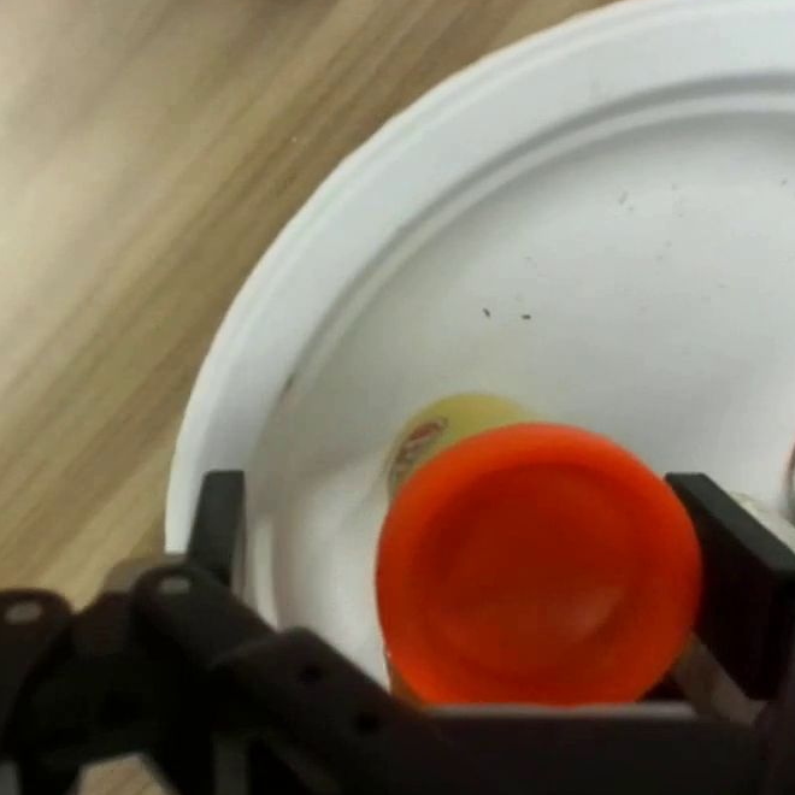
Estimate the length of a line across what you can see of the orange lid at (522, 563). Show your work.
Actual size ~ 5.0 cm
Opposite edges: (377, 561), (700, 567)
Size in pixels = sqrt((700 - 377)**2 + (567 - 561)**2) = 323 px
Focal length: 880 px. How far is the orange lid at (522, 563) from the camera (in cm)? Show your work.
Depth = focal length * actual size / size in pixels = 880 * 5.0 / 323 = 13.6 cm
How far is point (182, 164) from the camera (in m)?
0.17
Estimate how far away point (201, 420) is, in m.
0.17
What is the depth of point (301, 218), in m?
0.15
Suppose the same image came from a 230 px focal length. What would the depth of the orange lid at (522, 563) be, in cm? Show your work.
Depth = focal length * actual size / size in pixels = 230 * 5.0 / 323 = 3.6 cm
